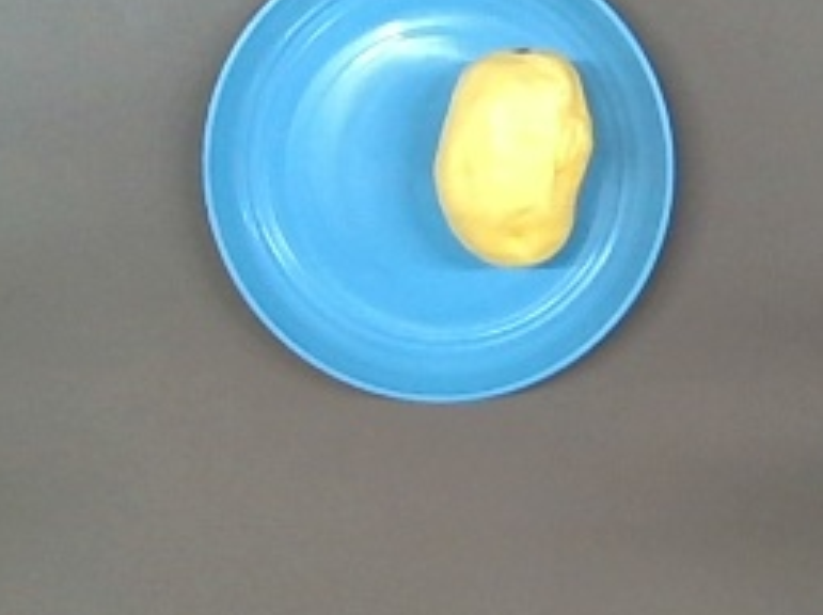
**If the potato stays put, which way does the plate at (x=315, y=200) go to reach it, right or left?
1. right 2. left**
1

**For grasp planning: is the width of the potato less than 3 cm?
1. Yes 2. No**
2

